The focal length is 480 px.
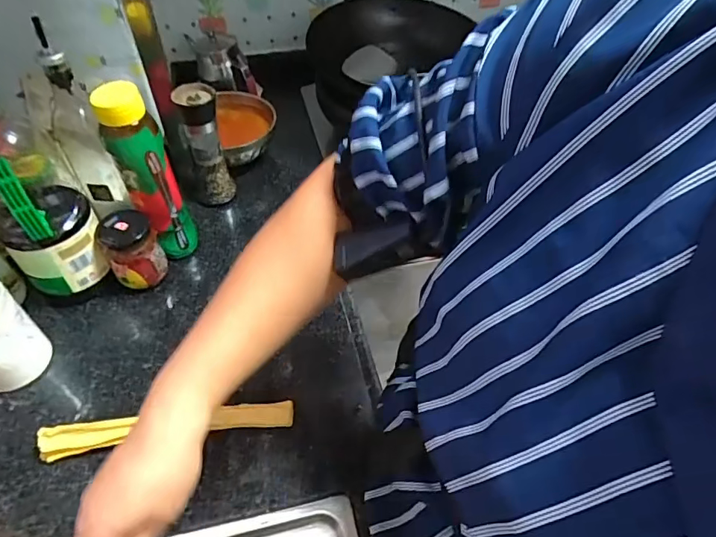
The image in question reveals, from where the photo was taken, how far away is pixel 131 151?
0.589 metres

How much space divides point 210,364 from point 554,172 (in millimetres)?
251

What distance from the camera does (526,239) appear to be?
247 mm

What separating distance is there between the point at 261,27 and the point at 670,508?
3.500 feet

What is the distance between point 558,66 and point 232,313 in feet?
0.831

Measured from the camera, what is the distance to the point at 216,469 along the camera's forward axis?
0.520m

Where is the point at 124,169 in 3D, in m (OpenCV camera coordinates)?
(-0.289, -0.122, 0.599)

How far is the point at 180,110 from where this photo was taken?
0.680 metres

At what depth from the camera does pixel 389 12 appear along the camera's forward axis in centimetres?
88.0

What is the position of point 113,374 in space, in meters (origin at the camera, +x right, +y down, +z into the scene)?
(-0.297, 0.129, 0.589)

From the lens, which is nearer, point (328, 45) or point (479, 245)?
point (479, 245)

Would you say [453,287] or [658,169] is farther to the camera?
[453,287]

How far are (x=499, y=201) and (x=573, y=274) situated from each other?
5.6 centimetres

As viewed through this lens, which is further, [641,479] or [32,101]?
[32,101]

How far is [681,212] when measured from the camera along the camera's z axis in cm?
18.5

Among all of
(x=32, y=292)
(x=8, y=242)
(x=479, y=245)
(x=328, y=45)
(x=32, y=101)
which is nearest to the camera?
(x=479, y=245)

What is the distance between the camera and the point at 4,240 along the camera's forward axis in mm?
571

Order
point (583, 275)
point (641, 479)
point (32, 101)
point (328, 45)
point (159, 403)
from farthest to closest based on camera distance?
1. point (328, 45)
2. point (32, 101)
3. point (159, 403)
4. point (583, 275)
5. point (641, 479)

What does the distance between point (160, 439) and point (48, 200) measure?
397mm

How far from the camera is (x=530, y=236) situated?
24.5cm

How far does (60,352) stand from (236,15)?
709 millimetres

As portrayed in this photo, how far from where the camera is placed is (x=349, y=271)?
14.02 inches

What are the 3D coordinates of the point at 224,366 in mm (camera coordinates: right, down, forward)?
(-94, 69, 342)
